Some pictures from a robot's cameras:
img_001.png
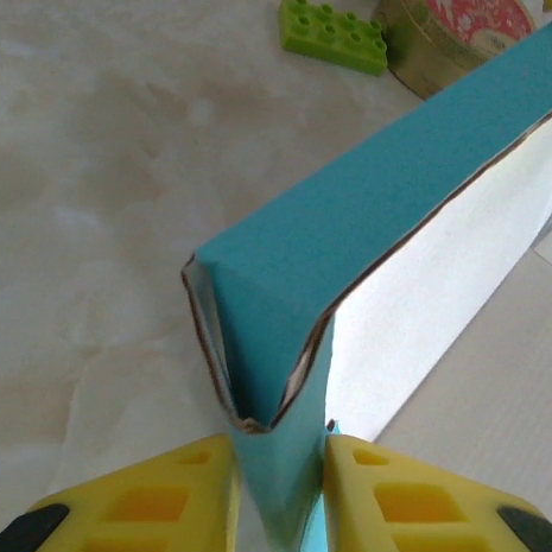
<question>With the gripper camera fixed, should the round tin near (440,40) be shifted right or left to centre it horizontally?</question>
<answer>left</answer>
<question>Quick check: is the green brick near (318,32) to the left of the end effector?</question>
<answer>No</answer>
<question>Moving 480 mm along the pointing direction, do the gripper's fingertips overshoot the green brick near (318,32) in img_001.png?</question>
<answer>Yes</answer>
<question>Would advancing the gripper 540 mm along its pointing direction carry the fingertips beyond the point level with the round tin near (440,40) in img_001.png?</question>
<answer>Yes</answer>
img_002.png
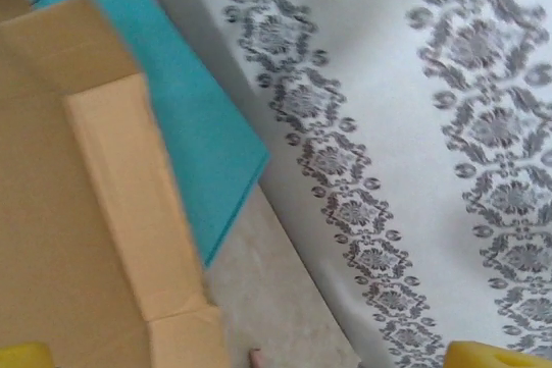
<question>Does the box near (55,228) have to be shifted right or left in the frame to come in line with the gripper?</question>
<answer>right</answer>
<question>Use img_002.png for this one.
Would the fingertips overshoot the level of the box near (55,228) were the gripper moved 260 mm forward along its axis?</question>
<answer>Yes</answer>
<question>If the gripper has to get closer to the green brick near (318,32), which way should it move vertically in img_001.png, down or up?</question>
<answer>up</answer>
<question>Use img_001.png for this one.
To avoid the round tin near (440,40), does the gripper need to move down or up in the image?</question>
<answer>down</answer>
